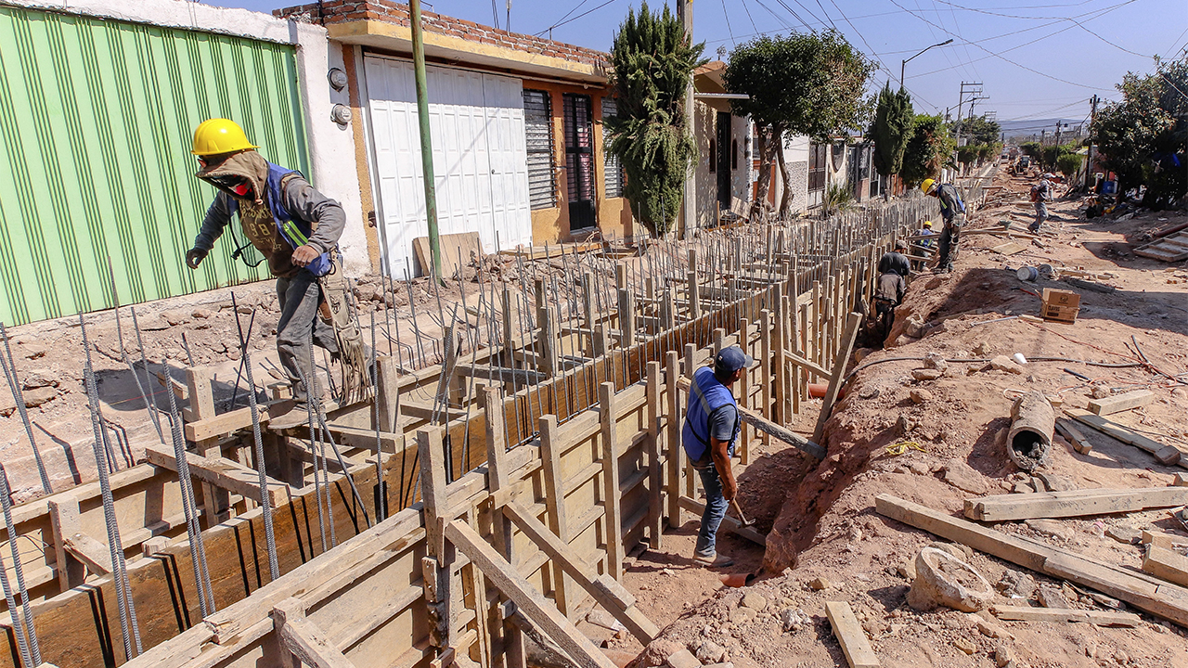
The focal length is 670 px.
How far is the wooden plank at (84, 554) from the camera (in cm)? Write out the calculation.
Edge pixels: (69, 536), (111, 572)
True span: about 24.1 cm
Apparent span = sqrt((111 - 69)^2 + (572 - 536)^2) = 55 px
Depth = focal length * true span / apparent span = 670 * 24.1 / 55 = 293.6 cm
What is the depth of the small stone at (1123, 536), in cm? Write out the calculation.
Edge pixels: (1105, 531), (1141, 536)
True span: about 19.6 cm
Apparent span = sqrt((1141 - 1105)^2 + (536 - 531)^2) = 36 px
Depth = focal length * true span / apparent span = 670 * 19.6 / 36 = 364.8 cm
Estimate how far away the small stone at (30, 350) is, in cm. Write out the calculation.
Edge pixels: (14, 350), (46, 353)
True span: about 29.2 cm
Apparent span = sqrt((46 - 14)^2 + (353 - 350)^2) = 32 px
Depth = focal length * true span / apparent span = 670 * 29.2 / 32 = 611.4 cm
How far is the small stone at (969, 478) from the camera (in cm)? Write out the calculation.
Edge pixels: (945, 465), (986, 493)
True span: about 30.7 cm
Apparent span = sqrt((986 - 945)^2 + (493 - 465)^2) = 50 px
Depth = focal length * true span / apparent span = 670 * 30.7 / 50 = 411.4 cm
